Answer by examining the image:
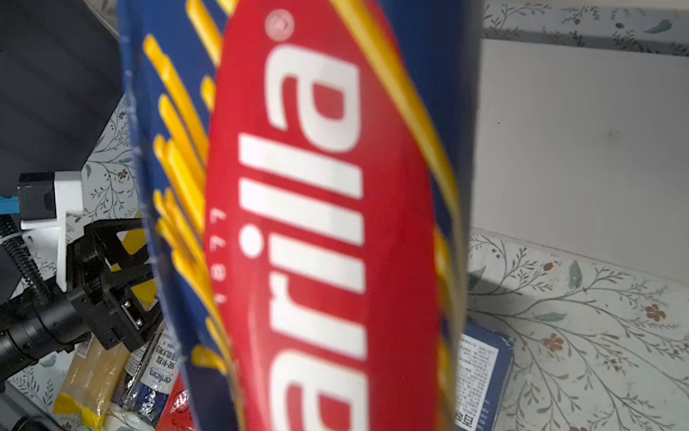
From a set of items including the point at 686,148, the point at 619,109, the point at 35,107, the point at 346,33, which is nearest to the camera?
the point at 346,33

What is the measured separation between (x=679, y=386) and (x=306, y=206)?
0.462m

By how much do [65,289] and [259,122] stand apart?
38.2 centimetres

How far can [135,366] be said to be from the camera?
1.639 ft

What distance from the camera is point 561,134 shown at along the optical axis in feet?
1.341

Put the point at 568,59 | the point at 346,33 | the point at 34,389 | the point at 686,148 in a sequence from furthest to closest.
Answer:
the point at 34,389
the point at 568,59
the point at 686,148
the point at 346,33

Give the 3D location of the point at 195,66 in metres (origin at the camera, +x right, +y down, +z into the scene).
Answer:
(-0.020, -0.018, 0.054)

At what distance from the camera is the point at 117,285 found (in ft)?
1.134

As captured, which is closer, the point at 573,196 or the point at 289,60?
the point at 289,60

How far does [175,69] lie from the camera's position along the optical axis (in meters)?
0.057

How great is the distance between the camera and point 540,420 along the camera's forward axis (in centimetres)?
40.2

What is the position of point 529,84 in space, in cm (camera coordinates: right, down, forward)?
(18.5, -12.5, 43.2)

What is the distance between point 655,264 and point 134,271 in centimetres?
42.8

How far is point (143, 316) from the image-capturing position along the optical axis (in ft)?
1.200

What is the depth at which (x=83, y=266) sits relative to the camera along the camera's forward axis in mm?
371

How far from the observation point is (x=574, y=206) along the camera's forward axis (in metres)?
0.385

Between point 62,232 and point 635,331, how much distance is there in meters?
0.510

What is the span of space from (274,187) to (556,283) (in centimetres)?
44.3

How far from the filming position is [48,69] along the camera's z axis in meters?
0.630

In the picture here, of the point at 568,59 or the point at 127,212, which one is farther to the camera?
the point at 127,212

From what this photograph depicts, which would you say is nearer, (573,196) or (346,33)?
(346,33)

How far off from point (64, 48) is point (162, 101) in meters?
0.753

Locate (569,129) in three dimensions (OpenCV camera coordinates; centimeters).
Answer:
(21.1, -7.7, 40.7)
